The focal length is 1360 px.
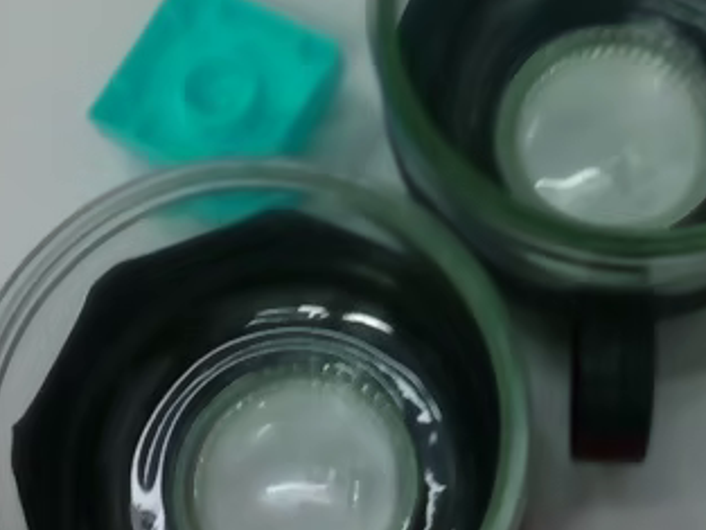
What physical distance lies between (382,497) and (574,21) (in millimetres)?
88

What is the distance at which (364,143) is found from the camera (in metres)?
0.243

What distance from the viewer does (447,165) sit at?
7.88 inches

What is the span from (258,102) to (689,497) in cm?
9.8

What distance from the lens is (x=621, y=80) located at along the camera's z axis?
0.790 ft

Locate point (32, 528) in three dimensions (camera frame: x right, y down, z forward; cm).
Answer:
(-4.5, 3.7, 19.7)

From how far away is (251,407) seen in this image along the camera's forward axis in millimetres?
231

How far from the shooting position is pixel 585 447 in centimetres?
20.5

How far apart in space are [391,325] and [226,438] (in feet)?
0.120

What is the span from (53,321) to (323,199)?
4.3 cm

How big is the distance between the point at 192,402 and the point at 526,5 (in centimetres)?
8.7

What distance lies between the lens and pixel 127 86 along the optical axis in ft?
0.788

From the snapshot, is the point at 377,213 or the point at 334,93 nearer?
the point at 377,213

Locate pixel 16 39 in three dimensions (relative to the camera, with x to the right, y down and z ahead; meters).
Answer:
(-0.061, -0.041, 0.256)

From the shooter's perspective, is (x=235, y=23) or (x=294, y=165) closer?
(x=294, y=165)

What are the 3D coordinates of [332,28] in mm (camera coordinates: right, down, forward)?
(-4, -43, 250)

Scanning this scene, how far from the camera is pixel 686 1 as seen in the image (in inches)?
8.94

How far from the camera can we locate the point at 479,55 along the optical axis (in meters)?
0.229

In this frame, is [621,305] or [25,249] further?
[25,249]

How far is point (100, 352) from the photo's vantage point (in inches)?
8.27

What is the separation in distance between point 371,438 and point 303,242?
3.9 centimetres
